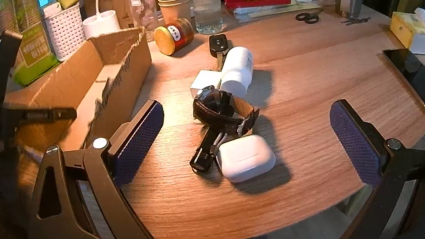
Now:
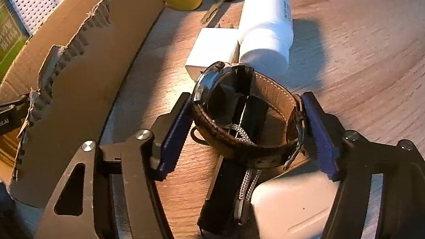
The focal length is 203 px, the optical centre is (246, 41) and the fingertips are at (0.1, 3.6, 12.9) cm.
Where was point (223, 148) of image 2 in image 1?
[209, 120]
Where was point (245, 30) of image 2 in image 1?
[224, 72]
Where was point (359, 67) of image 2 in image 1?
[292, 97]
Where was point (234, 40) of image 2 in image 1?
[218, 77]
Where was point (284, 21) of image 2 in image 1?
[246, 69]
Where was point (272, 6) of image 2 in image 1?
[240, 60]
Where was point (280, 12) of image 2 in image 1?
[245, 63]
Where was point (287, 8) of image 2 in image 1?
[249, 62]
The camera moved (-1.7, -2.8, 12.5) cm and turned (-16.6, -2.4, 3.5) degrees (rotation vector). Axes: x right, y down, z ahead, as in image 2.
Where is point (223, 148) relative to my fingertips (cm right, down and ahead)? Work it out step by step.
In image 1: (209, 120)
Lens distortion: large, but it mostly cancels out here
With the camera's turn undone = (209, 120) rotated by (16.6, 2.4, -3.5) degrees = (223, 59)
Disparity in y = 59 - 148 = -89 px
Pixels from centre = 59 - 41 = 18 px
Depth = (focal length * move down - pixels from centre * move ahead) / disparity = (203 * (-2.8) - 18 * 12.5) / (-89) = (-568.4 - 225) / (-89) = -793.4 / (-89) = 8.9 cm
Right of the camera ≈ -1.1 cm
Down from the camera ≈ 5.3 cm
Offset = (right, down, depth) - fingertips = (-1.1, 5.3, 8.9) - (0.1, 3.6, 12.9) = (-1.2, 1.7, -4.0) cm
Is that point where the fingertips would close? maybe
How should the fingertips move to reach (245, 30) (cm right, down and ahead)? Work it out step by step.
In image 1: (224, 72)
Lens distortion: small
With the camera's turn undone = (224, 72) rotated by (16.6, 2.4, -3.5) degrees = (233, 14)
Disparity in y = 14 - 30 = -16 px
Pixels from centre = 14 - 41 = -27 px
Depth = (focal length * move down - pixels from centre * move ahead) / disparity = (203 * (-2.8) - (-27) * 12.5) / (-16) = (-568.4 - (-337.5)) / (-16) = -230.9 / (-16) = 14.4 cm
Right of the camera = (x - centre x) * depth / focal length = (245 - 246) * 14.4 / 203 = -0.1 cm
Down from the camera = (y - centre y) * depth / focal length = (30 - 41) * 14.4 / 203 = -0.8 cm
Offset = (right, down, depth) - fingertips = (-0.1, -0.8, 14.4) - (0.1, 3.6, 12.9) = (-0.2, -4.4, 1.5) cm
Is that point where the fingertips would close? no
